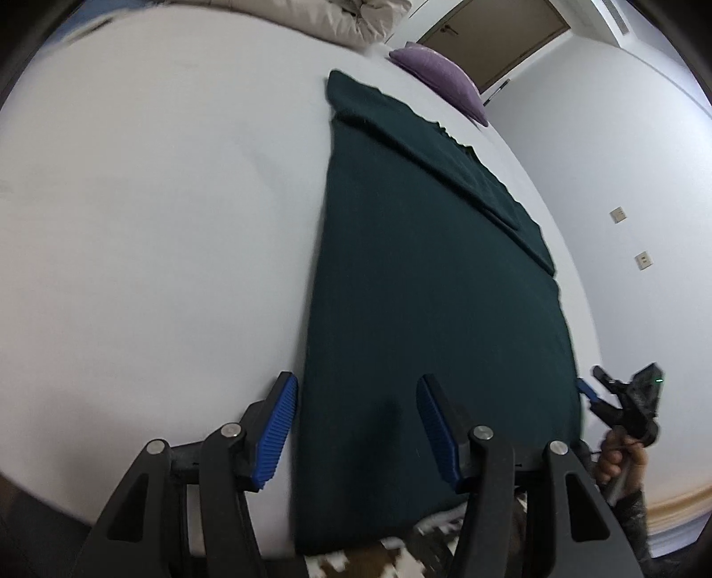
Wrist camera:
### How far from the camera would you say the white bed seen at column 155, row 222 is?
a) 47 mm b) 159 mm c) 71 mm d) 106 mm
d) 106 mm

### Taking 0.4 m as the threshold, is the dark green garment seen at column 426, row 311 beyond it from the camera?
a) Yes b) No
b) No

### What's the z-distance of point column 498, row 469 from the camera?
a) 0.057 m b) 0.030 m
a) 0.057 m

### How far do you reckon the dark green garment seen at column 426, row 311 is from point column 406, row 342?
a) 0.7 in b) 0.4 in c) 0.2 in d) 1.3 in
d) 1.3 in

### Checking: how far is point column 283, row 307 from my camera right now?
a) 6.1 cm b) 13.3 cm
b) 13.3 cm

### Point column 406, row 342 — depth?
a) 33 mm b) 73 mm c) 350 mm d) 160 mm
d) 160 mm

